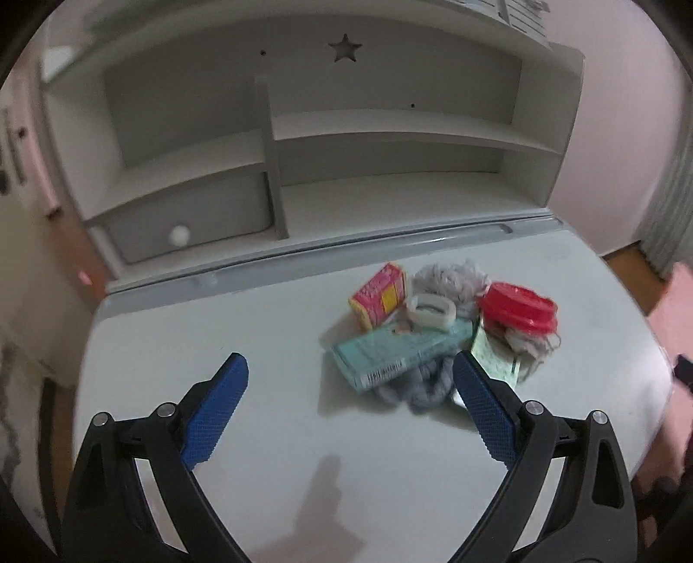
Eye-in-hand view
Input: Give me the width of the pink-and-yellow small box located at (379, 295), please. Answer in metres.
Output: around 0.052 m
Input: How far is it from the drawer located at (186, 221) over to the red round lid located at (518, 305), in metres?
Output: around 0.357 m
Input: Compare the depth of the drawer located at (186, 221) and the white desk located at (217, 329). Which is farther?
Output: the drawer
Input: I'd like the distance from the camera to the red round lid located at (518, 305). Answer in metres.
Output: around 0.189 m
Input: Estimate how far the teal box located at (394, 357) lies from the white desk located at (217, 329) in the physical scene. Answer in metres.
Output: around 0.165 m
